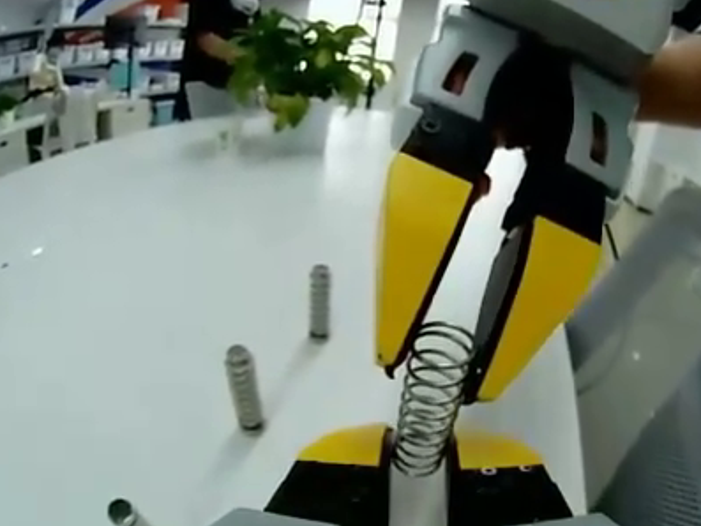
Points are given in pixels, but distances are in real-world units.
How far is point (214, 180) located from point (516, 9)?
58.3 centimetres

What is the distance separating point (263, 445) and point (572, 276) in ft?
0.596

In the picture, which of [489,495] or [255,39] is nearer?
[489,495]

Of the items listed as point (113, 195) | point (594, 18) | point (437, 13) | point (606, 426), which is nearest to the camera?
point (594, 18)

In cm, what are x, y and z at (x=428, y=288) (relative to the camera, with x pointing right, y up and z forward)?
(1.7, -0.6, 7.9)

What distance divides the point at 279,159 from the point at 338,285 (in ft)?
1.624

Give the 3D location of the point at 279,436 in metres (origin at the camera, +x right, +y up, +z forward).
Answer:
(-0.044, -0.098, 0.196)

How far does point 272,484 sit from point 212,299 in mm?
182

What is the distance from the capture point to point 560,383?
234 mm

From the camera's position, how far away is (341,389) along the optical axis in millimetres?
233

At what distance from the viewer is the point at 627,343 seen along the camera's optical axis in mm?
252

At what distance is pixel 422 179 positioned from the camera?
8.7cm

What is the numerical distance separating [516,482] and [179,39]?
552.3 cm

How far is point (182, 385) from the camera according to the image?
0.223m

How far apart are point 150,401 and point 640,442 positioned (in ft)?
1.226

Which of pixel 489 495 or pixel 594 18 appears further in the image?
pixel 594 18

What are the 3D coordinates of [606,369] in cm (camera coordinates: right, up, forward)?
(22.1, -9.9, 26.5)

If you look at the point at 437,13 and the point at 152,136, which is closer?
the point at 152,136

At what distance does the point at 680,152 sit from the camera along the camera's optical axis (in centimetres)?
280.3

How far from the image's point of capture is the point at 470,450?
86 mm

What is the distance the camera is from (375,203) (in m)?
0.552

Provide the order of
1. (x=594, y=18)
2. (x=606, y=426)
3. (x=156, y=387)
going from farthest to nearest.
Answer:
(x=606, y=426), (x=156, y=387), (x=594, y=18)

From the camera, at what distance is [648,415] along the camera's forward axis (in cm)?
22.2
